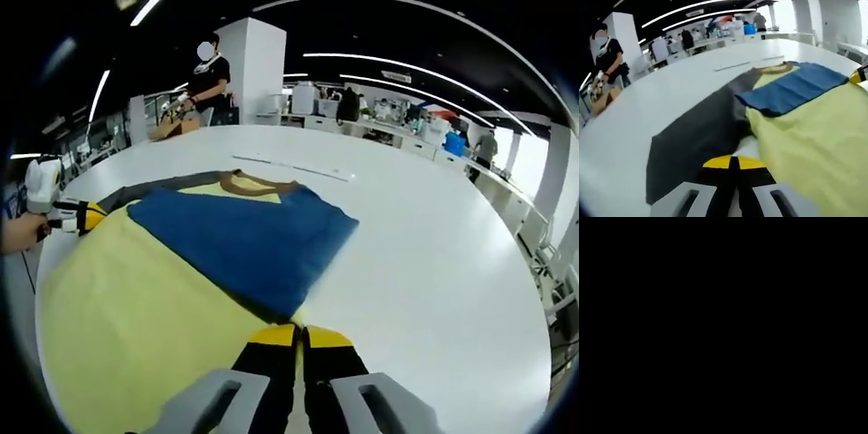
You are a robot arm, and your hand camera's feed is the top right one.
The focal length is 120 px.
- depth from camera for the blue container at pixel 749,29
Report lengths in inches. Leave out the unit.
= 78.1
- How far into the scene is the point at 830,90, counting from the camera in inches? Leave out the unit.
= 6.7
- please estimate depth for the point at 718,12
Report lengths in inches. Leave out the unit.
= 172.6
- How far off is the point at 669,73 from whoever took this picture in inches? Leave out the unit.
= 23.4
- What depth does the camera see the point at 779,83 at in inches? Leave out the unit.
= 8.8
